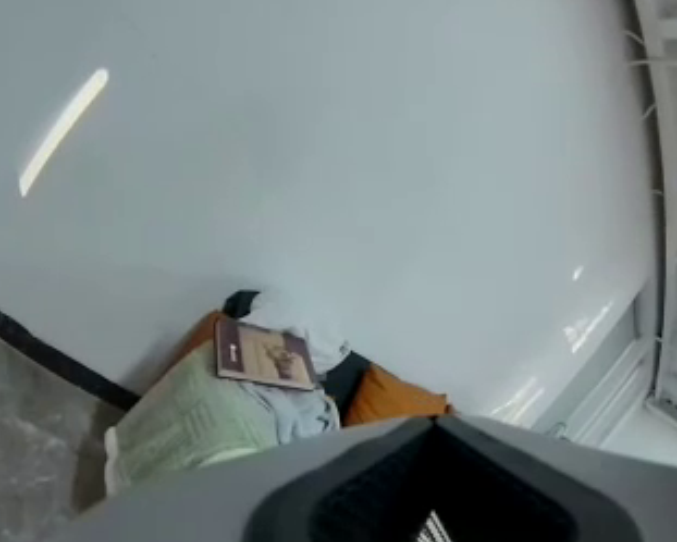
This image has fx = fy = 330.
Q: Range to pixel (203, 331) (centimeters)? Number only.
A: 88.7
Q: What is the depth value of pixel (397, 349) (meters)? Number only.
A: 1.210
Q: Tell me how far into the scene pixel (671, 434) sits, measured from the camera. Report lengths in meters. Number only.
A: 3.123
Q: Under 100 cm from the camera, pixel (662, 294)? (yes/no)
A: No.
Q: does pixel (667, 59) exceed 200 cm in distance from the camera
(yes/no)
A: No.
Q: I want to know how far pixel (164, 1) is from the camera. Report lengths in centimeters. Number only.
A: 60.3
